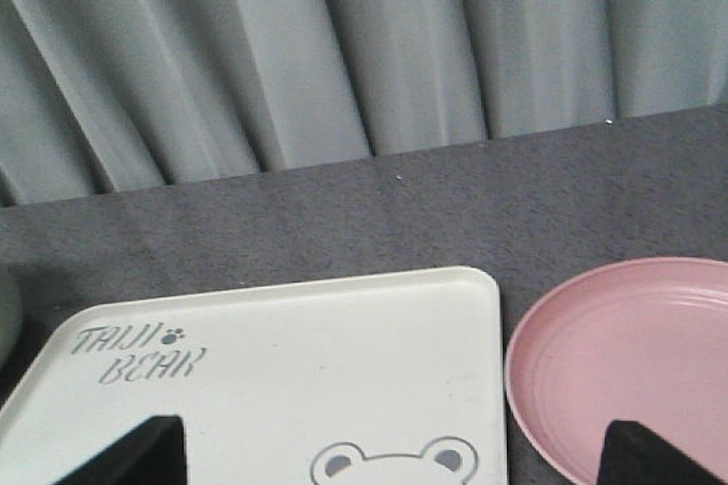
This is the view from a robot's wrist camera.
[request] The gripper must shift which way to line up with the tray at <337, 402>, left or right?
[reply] left
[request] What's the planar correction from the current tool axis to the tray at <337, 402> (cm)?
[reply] 3.8 cm left; 16.0 cm down
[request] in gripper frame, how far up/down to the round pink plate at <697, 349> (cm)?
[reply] 11.0 cm down
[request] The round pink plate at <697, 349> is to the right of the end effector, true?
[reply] yes
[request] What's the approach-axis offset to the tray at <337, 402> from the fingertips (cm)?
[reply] 30.2 cm
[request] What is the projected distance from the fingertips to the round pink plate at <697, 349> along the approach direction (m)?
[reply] 0.281 m
